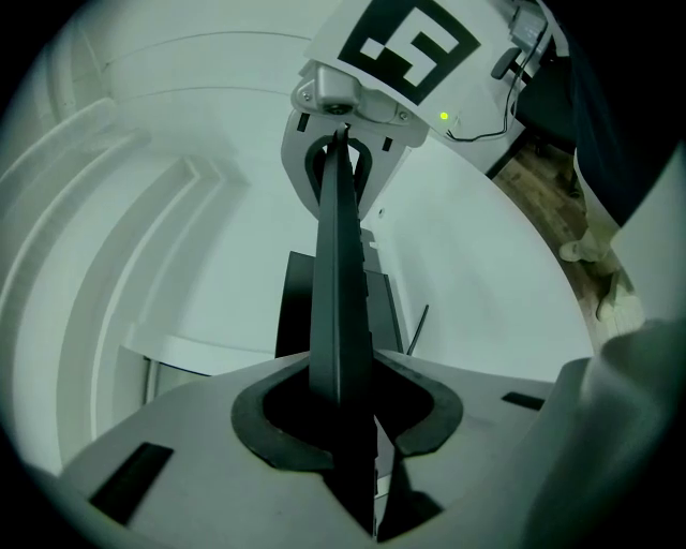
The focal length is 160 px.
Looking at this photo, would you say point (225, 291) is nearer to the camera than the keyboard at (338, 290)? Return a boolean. false
